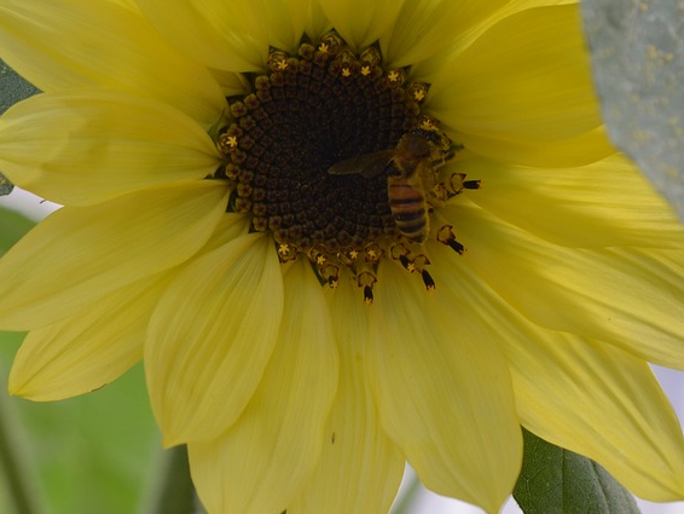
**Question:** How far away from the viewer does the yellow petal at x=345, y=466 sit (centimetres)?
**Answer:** 29.0

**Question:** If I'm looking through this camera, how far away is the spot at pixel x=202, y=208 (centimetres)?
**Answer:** 30.8

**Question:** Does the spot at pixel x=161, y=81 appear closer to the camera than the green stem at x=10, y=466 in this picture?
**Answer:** yes

